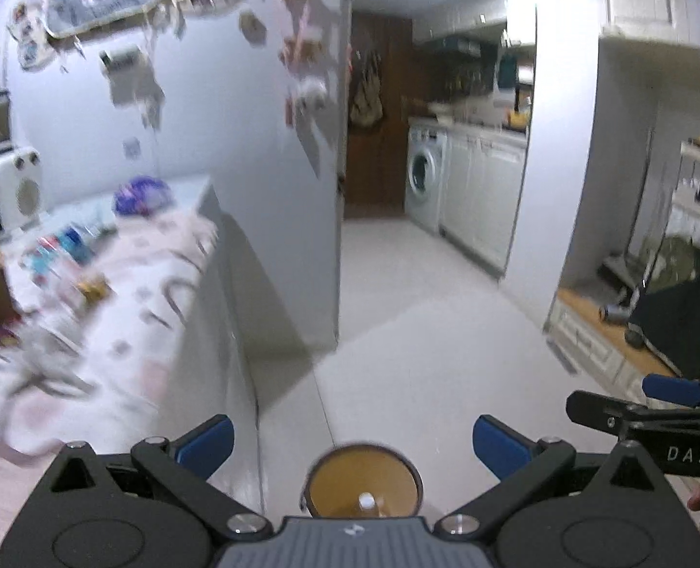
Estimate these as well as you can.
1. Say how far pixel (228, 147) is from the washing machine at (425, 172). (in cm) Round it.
205
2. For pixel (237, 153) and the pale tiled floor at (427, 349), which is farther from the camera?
pale tiled floor at (427, 349)
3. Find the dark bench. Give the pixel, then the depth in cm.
not in the image
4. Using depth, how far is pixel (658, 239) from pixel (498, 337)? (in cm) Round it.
106
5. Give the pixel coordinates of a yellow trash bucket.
(362, 482)
